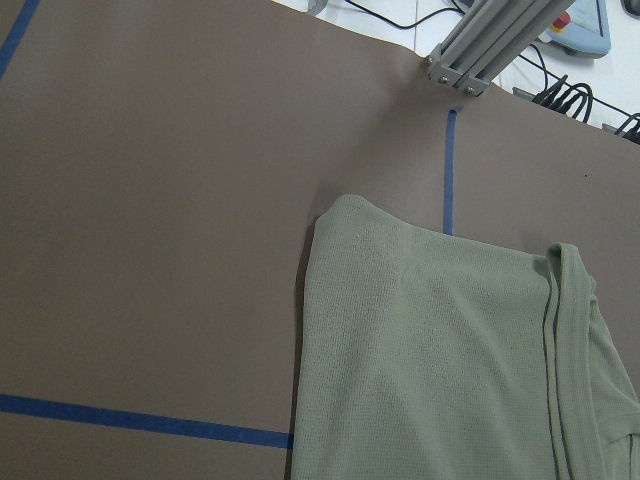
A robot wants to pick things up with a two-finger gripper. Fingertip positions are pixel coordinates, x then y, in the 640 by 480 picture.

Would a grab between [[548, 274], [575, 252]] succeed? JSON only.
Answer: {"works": true}

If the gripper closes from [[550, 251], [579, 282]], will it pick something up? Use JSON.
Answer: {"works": false, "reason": "too_narrow"}

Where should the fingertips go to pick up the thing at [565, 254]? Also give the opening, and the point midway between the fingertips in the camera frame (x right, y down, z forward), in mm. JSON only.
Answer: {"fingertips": [[541, 282], [581, 247]], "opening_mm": 77, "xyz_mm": [248, 22, 476]}

